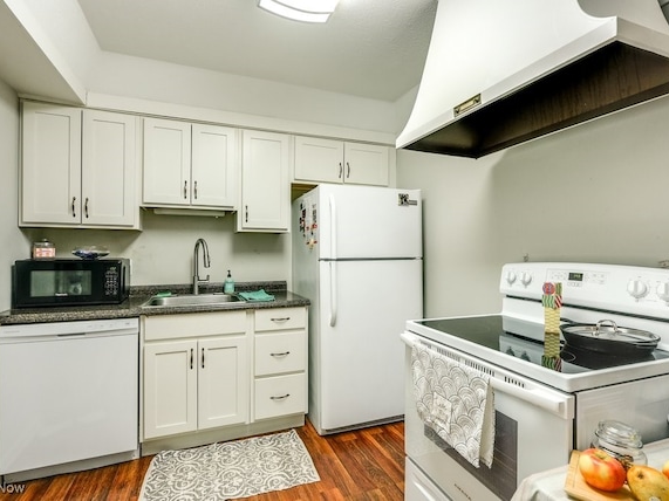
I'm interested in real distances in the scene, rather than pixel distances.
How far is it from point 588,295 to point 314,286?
5.14ft

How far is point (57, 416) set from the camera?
6.12 ft

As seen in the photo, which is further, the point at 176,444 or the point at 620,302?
the point at 176,444

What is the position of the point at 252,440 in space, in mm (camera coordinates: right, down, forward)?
(-537, 1247, 2253)

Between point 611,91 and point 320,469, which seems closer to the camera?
point 611,91

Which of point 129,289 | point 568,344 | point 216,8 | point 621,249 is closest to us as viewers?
point 568,344

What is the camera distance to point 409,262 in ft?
8.13

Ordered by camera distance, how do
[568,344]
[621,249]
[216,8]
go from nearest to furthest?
[568,344] → [621,249] → [216,8]

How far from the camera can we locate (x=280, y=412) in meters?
2.35

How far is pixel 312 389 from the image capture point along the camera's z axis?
2502mm

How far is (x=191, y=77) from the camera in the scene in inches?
98.0

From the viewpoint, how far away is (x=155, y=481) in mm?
1842

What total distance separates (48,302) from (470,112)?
2439 mm

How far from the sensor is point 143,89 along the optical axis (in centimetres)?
238

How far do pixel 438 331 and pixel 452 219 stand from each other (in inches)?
48.5

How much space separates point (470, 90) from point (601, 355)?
0.98 metres

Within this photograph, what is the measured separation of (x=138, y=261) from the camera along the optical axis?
8.47 feet

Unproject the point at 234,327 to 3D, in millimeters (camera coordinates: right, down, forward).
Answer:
(-646, 498, 2232)

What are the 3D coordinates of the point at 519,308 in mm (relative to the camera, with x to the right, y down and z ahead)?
(873, 274, 1620)

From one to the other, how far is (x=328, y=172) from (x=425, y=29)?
1183mm

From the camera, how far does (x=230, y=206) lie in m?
2.54

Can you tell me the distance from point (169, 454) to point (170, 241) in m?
1.45

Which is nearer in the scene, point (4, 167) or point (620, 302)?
point (620, 302)
